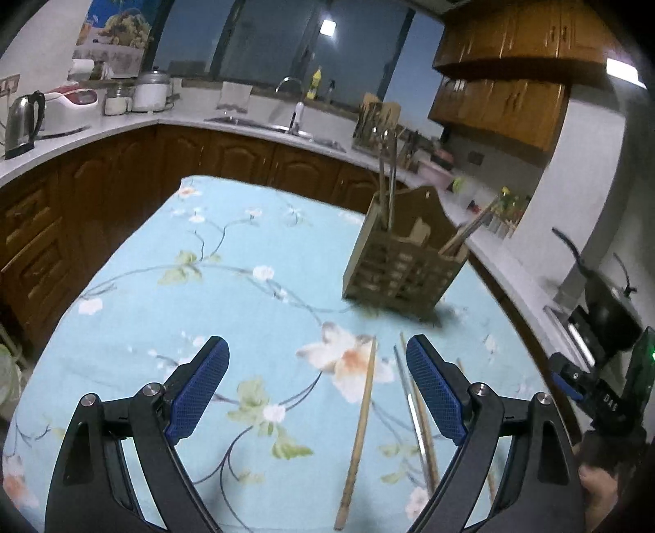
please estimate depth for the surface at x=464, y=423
around 5.7cm
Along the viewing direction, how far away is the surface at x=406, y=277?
around 31.8cm
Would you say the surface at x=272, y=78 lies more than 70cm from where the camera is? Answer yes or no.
yes
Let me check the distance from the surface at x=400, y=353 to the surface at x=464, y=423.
around 24.8cm
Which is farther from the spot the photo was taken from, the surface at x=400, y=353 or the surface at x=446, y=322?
the surface at x=446, y=322
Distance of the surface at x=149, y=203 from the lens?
around 116.9cm
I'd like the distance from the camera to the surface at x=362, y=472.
around 16.1cm
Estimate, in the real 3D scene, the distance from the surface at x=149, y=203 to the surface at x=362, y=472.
around 150.6cm
